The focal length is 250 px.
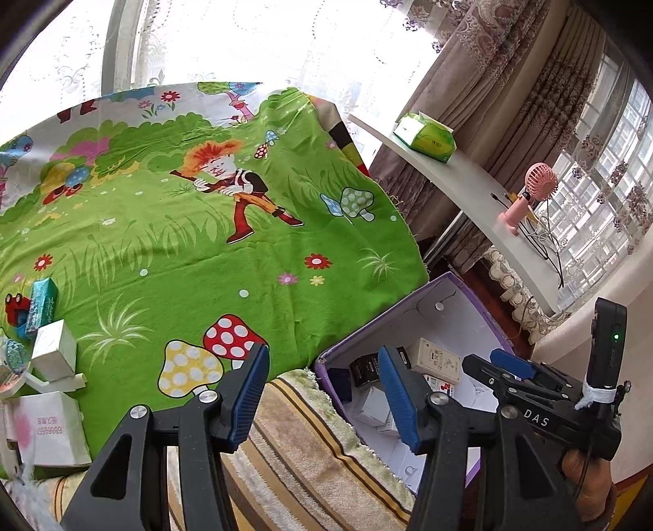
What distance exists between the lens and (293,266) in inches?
12.06

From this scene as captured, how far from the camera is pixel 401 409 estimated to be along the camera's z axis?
0.249ft

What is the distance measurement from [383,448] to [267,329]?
0.778 feet

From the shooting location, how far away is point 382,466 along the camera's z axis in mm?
153

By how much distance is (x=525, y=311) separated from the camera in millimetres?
1195

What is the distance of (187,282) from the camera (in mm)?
248

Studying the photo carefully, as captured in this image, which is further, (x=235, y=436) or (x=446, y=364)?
(x=446, y=364)

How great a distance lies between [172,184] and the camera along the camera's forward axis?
333mm

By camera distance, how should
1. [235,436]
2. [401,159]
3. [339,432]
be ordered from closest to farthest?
[235,436] → [339,432] → [401,159]

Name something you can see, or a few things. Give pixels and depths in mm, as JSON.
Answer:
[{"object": "bright green cartoon sheet", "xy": [171, 253], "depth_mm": 261}, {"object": "striped cushion", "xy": [310, 441], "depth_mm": 145}]

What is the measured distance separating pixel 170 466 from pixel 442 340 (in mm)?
480

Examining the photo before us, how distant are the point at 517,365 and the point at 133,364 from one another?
1.244ft

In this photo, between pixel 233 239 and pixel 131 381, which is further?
pixel 233 239

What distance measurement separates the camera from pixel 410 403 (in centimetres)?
7.3

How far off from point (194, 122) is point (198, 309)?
16.28 inches

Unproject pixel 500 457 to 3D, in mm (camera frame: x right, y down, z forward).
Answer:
(50, 49, 44)

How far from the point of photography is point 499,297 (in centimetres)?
136.2

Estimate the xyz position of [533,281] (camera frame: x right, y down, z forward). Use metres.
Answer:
(0.387, -0.002, 0.341)
